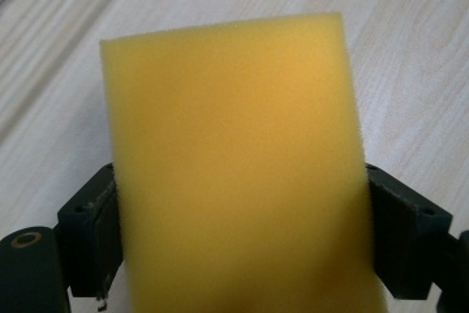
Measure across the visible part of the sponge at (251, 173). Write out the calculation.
Physical span ≈ 6.8 cm
Edge pixels: (119, 189), (362, 161)
Span in the image = √((362 - 119)² + (189 - 161)²) = 245 px
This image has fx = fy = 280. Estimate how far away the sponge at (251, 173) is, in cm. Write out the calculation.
Distance = focal length · physical span / span in the image = 280 · 6.8 / 245 = 7.8 cm
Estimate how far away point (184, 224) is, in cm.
7.4
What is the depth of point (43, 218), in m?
0.121
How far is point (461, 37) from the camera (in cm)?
13.9
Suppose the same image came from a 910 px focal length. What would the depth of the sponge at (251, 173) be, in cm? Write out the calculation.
Distance = focal length · physical span / span in the image = 910 · 6.8 / 245 = 25.3 cm
